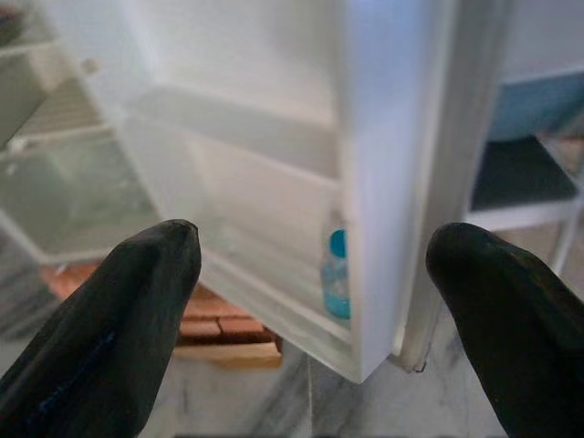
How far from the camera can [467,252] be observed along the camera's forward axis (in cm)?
8.5

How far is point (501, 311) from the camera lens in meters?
0.073

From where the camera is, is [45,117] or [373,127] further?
[45,117]

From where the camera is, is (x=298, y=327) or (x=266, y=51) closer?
(x=266, y=51)

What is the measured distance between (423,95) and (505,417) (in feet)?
0.661

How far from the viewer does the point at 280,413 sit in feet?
2.512

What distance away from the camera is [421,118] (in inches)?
9.58

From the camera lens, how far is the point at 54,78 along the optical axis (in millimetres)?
865

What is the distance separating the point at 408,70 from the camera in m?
0.213

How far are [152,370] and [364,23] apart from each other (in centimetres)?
18.9

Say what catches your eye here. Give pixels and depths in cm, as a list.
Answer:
- blue-capped bottle [335,274]: 45.2 cm

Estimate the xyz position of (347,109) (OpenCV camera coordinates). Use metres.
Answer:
(0.032, -0.067, 0.223)

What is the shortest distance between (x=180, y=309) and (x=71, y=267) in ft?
3.045

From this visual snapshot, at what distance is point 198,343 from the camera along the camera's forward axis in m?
0.835

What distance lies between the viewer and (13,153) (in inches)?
28.49

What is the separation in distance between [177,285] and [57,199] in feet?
3.085

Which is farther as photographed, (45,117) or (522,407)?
(45,117)

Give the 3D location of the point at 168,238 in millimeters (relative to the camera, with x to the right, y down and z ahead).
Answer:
(-28, 4, 82)
